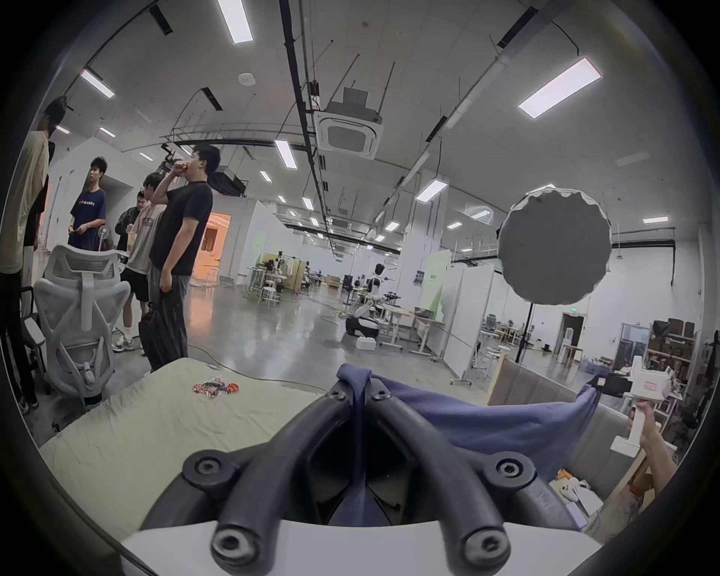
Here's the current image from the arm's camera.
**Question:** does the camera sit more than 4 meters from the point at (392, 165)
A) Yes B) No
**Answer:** A)

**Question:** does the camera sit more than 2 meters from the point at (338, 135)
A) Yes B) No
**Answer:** A)

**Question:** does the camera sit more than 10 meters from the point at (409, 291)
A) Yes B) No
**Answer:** B)

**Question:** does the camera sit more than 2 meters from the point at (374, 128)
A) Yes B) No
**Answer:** A)

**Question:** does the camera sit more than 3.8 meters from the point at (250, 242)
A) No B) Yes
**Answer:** B)

